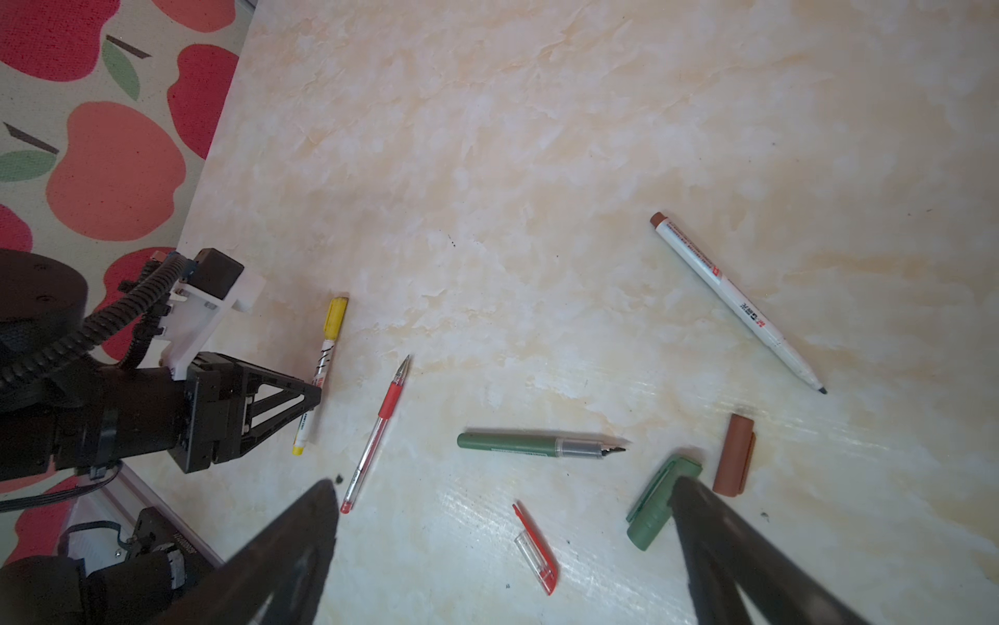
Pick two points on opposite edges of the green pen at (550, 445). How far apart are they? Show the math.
Physical size ≈ 11.9 cm
Edges: (457, 439), (620, 451)
Size in the image = √((620 - 457)² + (451 - 439)²) = 163 px
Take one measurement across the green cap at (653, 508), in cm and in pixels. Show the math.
Physical size ≈ 5.7 cm
Edges: (631, 540), (689, 458)
Size in the image = √((689 - 631)² + (540 - 458)²) = 100 px
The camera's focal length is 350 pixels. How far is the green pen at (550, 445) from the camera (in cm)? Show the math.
Depth = focal length · physical size / size in the image = 350 · 11.9 / 163 = 25.6 cm
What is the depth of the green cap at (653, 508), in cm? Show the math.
Depth = focal length · physical size / size in the image = 350 · 5.7 / 100 = 19.9 cm
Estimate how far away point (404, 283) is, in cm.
33.2
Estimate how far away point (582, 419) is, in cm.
24.0
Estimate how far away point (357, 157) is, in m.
0.398
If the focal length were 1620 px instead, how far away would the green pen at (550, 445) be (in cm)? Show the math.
Depth = focal length · physical size / size in the image = 1620 · 11.9 / 163 = 118.3 cm
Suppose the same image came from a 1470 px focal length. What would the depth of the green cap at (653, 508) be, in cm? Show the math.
Depth = focal length · physical size / size in the image = 1470 · 5.7 / 100 = 83.8 cm
